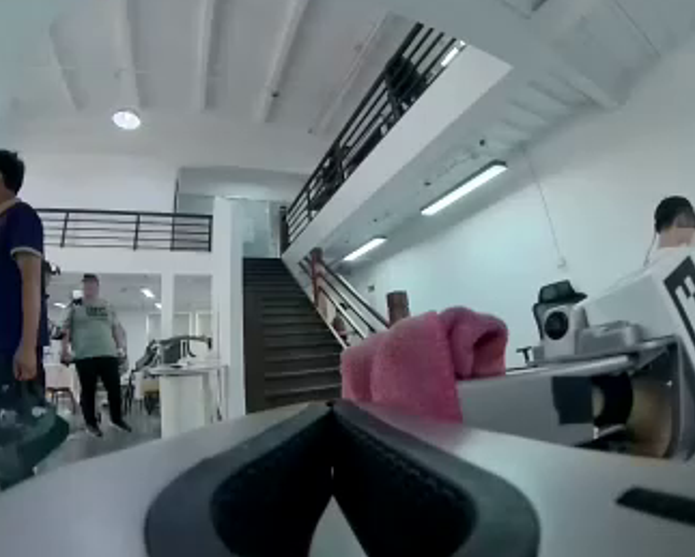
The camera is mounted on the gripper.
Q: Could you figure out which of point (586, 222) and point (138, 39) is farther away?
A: point (138, 39)
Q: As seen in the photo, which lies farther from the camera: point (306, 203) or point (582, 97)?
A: point (306, 203)
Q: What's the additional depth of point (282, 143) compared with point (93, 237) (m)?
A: 2.07
